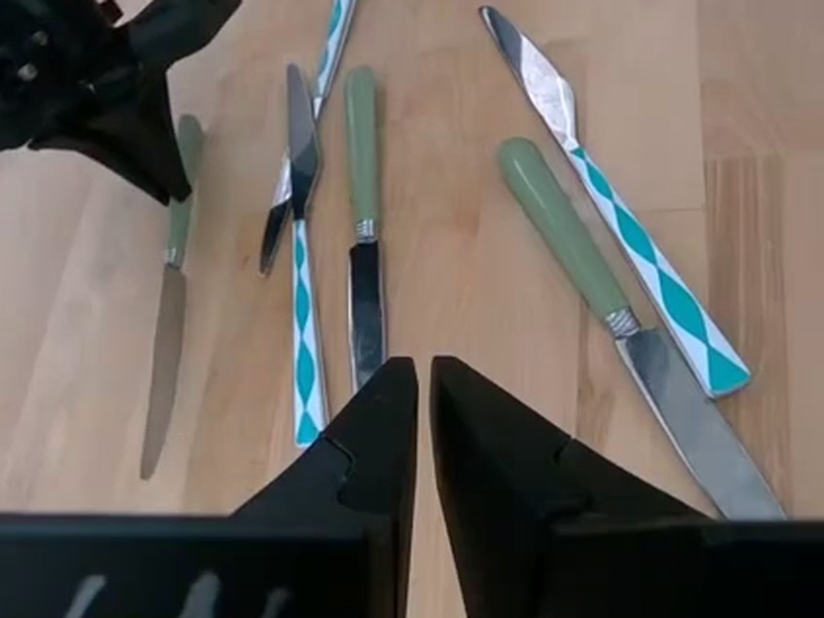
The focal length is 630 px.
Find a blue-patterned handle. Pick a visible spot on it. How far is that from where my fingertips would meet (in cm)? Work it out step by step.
Where the fingertips would meet: at (422, 397), depth ≈ 11.0 cm
Blue-patterned handle: at (711, 355), depth ≈ 22.2 cm
Forward = object depth − fingertip depth = 22.2 − 11.0 = 11.2 cm
Right of the fingertips ≈ 11.3 cm
Down from the fingertips ≈ 0.5 cm
Total distance = √(forward² + right² + down²) = √(11.2² + 11.3² + 0.5²) = 15.9 cm
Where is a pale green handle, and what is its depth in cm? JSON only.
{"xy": [528, 178], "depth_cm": 28.5}
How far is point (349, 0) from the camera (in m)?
0.385
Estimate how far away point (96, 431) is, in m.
0.352
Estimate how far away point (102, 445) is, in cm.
34.6
